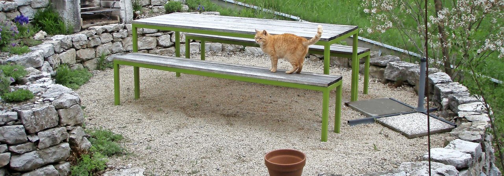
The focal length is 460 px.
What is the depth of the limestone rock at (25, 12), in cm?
609.8
